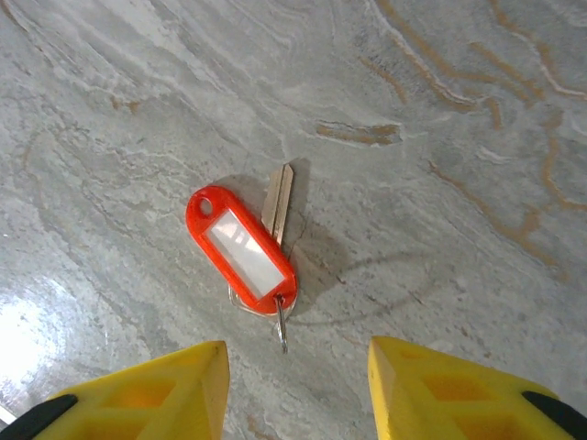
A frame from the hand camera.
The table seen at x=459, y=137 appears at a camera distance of 9.6 centimetres.
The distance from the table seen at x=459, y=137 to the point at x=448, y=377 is 6.1 centimetres.
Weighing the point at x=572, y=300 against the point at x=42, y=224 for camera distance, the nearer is the point at x=572, y=300.
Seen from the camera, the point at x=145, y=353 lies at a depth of 14.4 centimetres.
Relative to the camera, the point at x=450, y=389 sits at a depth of 7.3 centimetres.
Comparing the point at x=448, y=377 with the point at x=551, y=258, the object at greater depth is the point at x=551, y=258.
